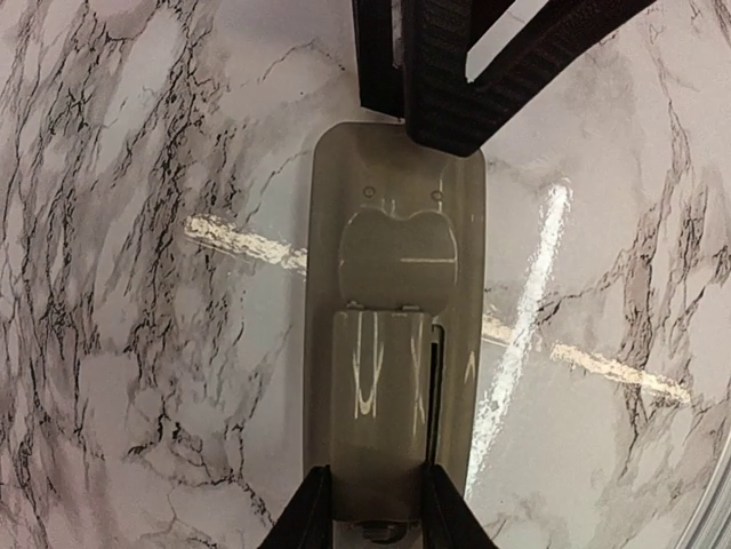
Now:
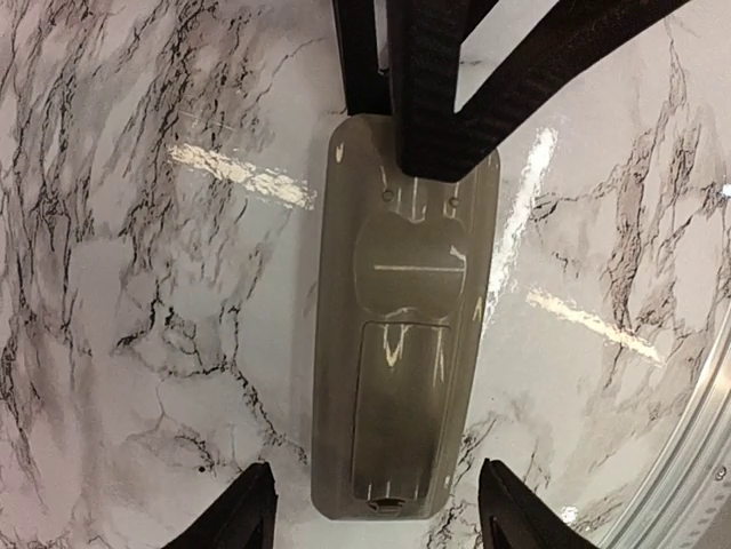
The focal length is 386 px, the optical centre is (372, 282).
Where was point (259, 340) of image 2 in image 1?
[264, 456]
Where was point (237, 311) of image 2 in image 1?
[240, 429]
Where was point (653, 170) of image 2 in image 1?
[661, 248]
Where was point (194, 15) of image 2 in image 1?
[182, 130]
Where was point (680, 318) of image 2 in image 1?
[698, 394]
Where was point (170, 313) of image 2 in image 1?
[177, 428]
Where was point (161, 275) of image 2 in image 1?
[166, 392]
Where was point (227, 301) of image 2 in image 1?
[231, 419]
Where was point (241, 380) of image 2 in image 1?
[248, 491]
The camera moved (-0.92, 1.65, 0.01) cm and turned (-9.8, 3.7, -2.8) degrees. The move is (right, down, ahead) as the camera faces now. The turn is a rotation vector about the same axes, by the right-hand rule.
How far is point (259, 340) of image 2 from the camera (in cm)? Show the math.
Match in image 1: (264, 456)
Lens distortion: too large to triangulate
Estimated depth ≈ 12.2 cm
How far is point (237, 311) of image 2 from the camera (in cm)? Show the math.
Match in image 1: (240, 429)
Lens distortion: too large to triangulate
Estimated depth ≈ 12.0 cm
